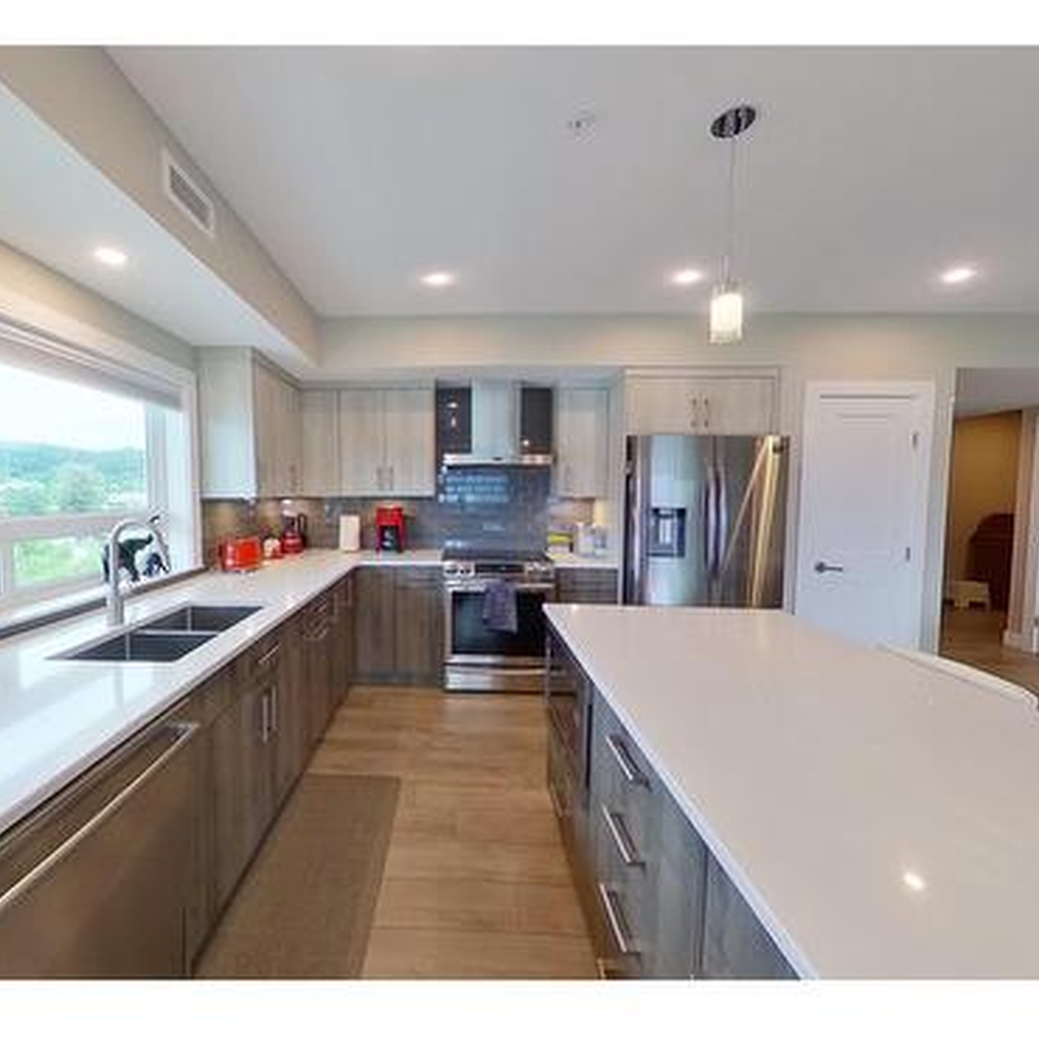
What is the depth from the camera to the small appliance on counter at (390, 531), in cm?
407.0
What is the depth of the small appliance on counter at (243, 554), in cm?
318.9
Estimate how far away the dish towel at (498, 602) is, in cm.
339.8
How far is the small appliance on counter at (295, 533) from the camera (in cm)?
405.5
